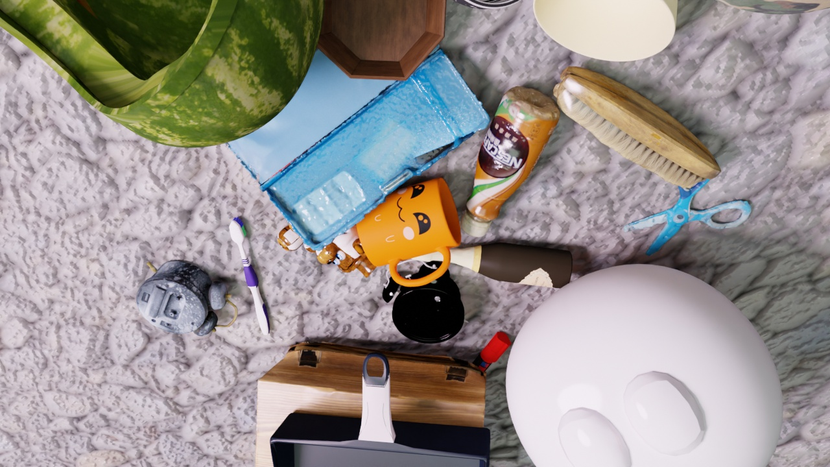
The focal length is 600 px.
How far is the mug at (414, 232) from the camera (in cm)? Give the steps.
Opposite edges: (364, 252), (459, 221)
True size parallel to the image plane: about 10.9 cm
Apparent size = sqrt((459 - 364)^2 + (252 - 221)^2) = 100 px
Distance = focal length * true size / apparent size = 600 * 10.9 / 100 = 65.4 cm
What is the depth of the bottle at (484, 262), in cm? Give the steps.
Opposite edges: (415, 258), (570, 277)
True size parallel to the image plane: about 18.2 cm
Apparent size = sqrt((570 - 415)^2 + (277 - 258)^2) = 156 px
Distance = focal length * true size / apparent size = 600 * 18.2 / 156 = 70.0 cm
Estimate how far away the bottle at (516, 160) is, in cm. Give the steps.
Opposite edges: (539, 91), (468, 234)
True size parallel to the image plane: about 16.7 cm
Apparent size = sqrt((539 - 468)^2 + (234 - 91)^2) = 160 px
Distance = focal length * true size / apparent size = 600 * 16.7 / 160 = 62.6 cm
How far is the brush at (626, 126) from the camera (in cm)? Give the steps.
Opposite edges: (560, 75), (716, 176)
True size parallel to the image plane: about 18.3 cm
Apparent size = sqrt((716 - 560)^2 + (176 - 75)^2) = 186 px
Distance = focal length * true size / apparent size = 600 * 18.3 / 186 = 59.0 cm
